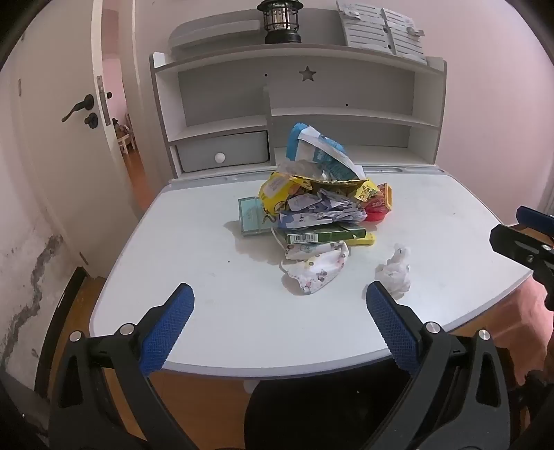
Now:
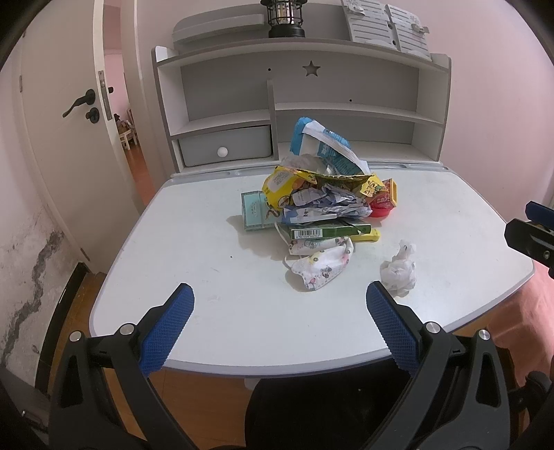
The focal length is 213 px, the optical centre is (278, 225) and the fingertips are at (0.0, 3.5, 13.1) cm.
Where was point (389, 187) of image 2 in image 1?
[384, 191]
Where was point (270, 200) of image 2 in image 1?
[267, 205]
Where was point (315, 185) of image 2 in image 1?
[310, 190]
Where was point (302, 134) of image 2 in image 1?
[297, 140]
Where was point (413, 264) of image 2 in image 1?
[408, 267]
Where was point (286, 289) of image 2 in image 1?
[283, 293]
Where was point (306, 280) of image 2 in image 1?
[302, 284]
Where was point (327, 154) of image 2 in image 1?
[322, 160]
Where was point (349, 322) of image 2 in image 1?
[345, 324]
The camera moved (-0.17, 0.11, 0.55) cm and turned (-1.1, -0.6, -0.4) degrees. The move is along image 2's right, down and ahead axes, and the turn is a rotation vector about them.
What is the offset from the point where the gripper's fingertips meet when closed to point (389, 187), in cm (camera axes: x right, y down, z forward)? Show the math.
Same point in image 1: (384, 191)
Lens distortion: too large to triangulate
Depth ≈ 28.5 cm
Right of the camera ≈ 16.6 cm
Down from the camera ≈ -5.8 cm
Offset = (right, down, depth) − fingertips = (16.6, -5.8, 28.5) − (0.0, 3.5, 13.1) = (16.6, -9.3, 15.4) cm
Between the fingers? no
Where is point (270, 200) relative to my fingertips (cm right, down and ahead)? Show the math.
Same point in image 1: (267, 205)
Lens distortion: small
With the camera's turn undone = (267, 205) rotated by (1.1, 0.6, 0.4) degrees = (269, 201)
Disparity in x = 269 − 270 = -1 px, too small to triangulate
Depth ≈ 28.2 cm
Right of the camera = (x − centre x) × depth / focal length = (270 − 278) × 28.2 / 213 = -1.1 cm
Down from the camera = (y − centre y) × depth / focal length = (200 − 225) × 28.2 / 213 = -3.3 cm
Offset = (right, down, depth) − fingertips = (-1.1, -3.3, 28.2) − (0.0, 3.5, 13.1) = (-1.1, -6.8, 15.1) cm
Between the fingers? no
